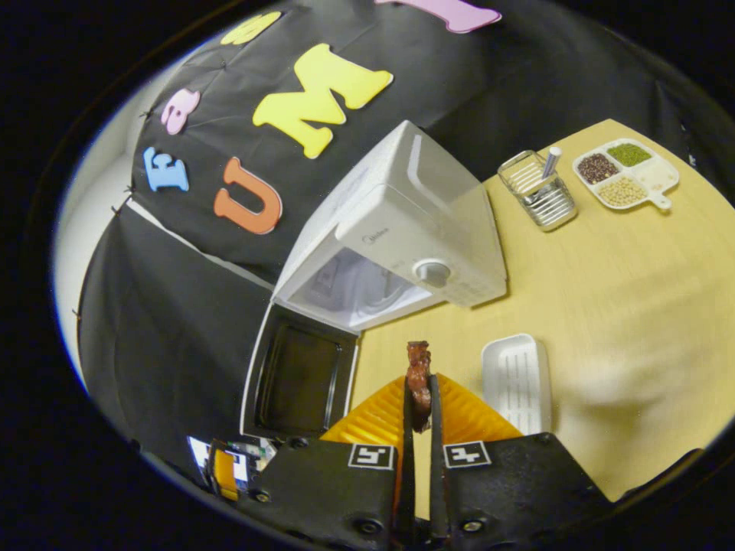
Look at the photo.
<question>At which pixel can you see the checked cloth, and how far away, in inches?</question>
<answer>No checked cloth in view, so I can't say.</answer>
<question>Find a microwave and give the pixel.</question>
<answer>(409, 237)</answer>
<question>From this vantage point, how far off is pixel (251, 290)? Answer in inches.</question>
<answer>44.2 inches</answer>
<question>Tell which is farther away: pixel (294, 233) or pixel (602, 201).</question>
<answer>pixel (294, 233)</answer>
